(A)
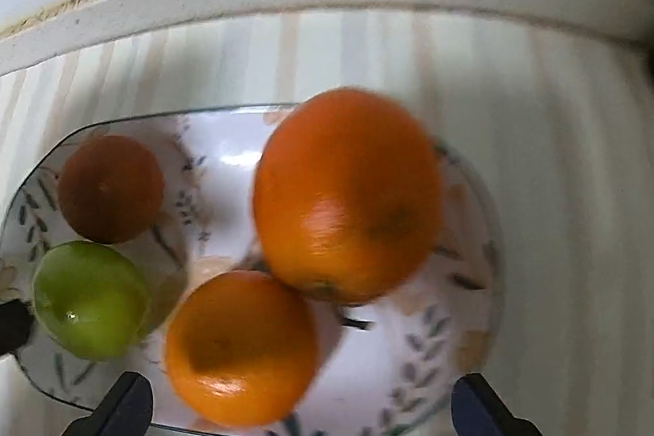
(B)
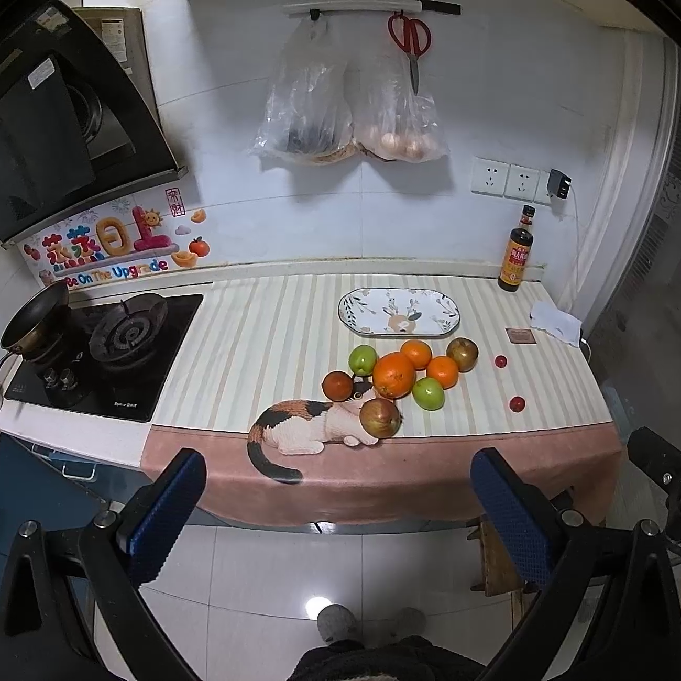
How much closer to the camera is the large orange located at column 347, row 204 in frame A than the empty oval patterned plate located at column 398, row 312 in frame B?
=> 60.2 centimeters
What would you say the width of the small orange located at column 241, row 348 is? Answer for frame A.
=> 5.9 centimeters
